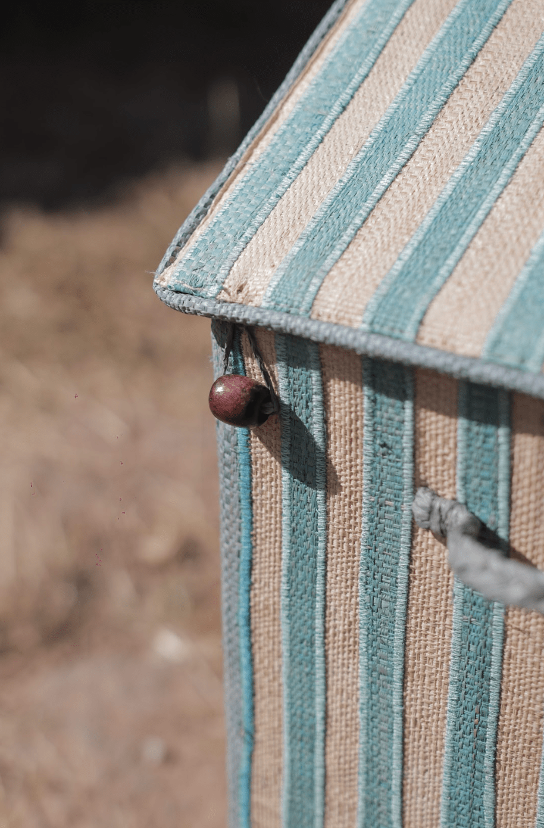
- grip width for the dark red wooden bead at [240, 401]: 1.5 centimetres
